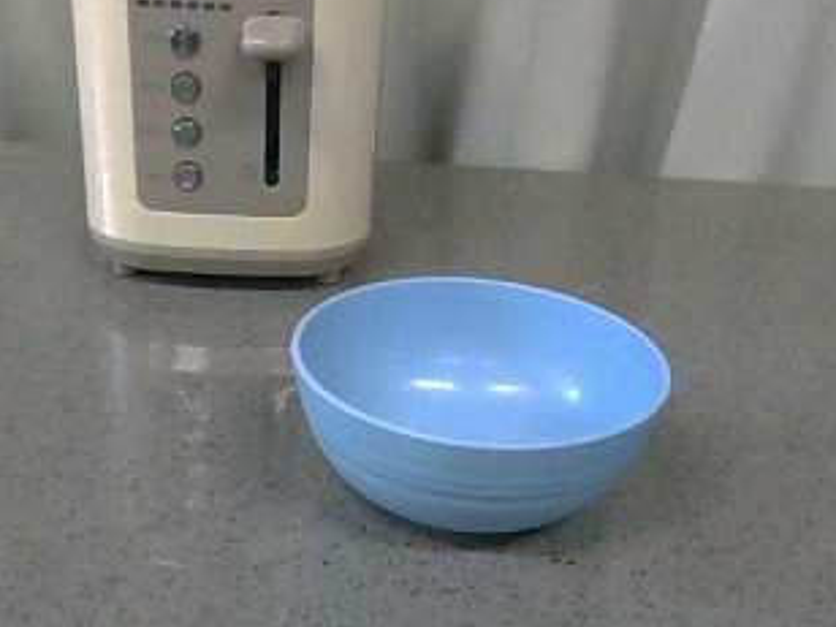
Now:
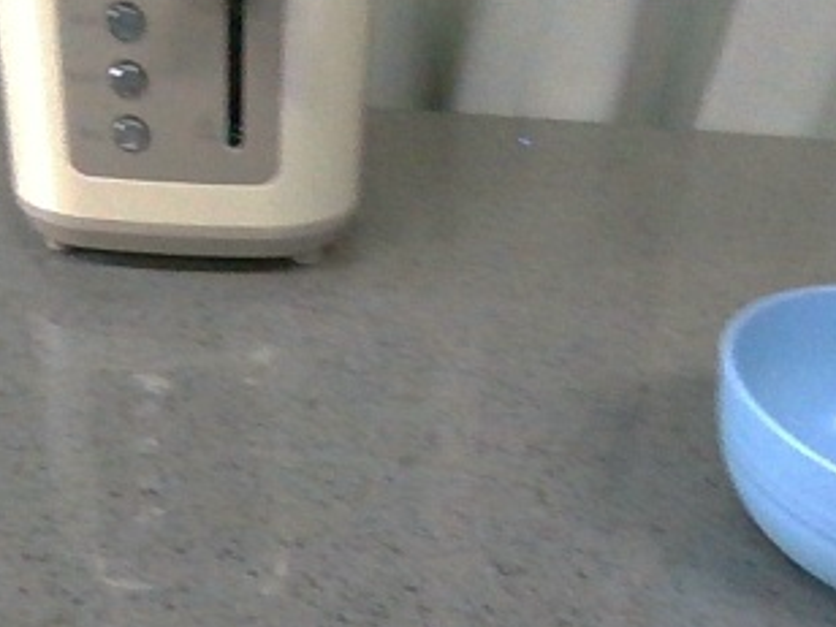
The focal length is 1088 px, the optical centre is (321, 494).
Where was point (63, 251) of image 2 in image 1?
[128, 273]
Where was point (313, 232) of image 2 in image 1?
[335, 255]
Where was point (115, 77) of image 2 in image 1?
[176, 131]
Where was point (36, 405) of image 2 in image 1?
[117, 386]
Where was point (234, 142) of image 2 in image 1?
[271, 182]
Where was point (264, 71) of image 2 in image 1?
[296, 126]
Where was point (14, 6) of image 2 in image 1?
[98, 77]
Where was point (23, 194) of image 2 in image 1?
[97, 226]
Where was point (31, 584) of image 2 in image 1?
[125, 504]
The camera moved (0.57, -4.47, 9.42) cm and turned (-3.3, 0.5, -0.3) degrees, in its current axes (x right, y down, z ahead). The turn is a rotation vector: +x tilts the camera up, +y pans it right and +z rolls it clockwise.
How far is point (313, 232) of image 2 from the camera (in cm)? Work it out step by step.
In image 1: (335, 255)
Lens distortion: small
Without the rotation = (335, 255) rotated by (3.3, -0.5, 0.3) degrees = (327, 188)
Parallax in y = 188 − 232 = -44 px
Pixels from centre = 188 − 494 = -306 px
Depth = (focal length × move down − pixels from centre × move ahead) ÷ parallax = (1088 × (-4.47) − (-306) × 9.42) ÷ (-44) = (-4863.36 − (-2882.52)) ÷ (-44) = -1980.84 ÷ (-44) = 45.0 cm
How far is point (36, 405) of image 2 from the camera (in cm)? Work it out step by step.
In image 1: (117, 386)
Lens distortion: small
Without the rotation = (117, 386) rotated by (3.3, -0.5, 0.3) degrees = (106, 321)
Parallax in y = 321 − 405 = -84 px
Pixels from centre = 321 − 494 = -173 px
Depth = (focal length × move down − pixels from centre × move ahead) ÷ parallax = (1088 × (-4.47) − (-173) × 9.42) ÷ (-84) = (-4863.36 − (-1629.66)) ÷ (-84) = -3233.7 ÷ (-84) = 38.5 cm
